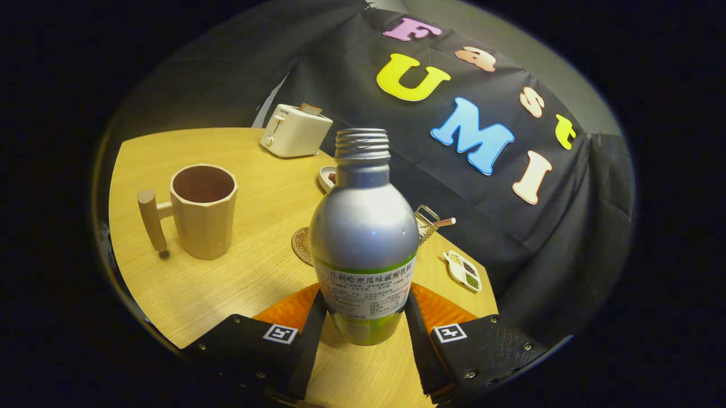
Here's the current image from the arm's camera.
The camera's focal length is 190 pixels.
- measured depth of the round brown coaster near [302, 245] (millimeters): 283
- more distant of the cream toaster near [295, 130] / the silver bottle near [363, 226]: cream toaster
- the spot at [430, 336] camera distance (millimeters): 70
